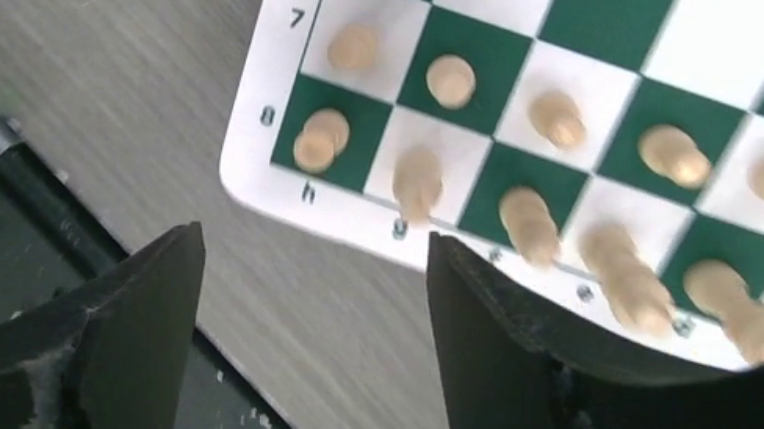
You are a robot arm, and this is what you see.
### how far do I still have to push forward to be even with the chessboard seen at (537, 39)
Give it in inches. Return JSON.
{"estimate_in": 3.3}

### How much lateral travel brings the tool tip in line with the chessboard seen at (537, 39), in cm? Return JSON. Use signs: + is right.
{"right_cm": 7.4}

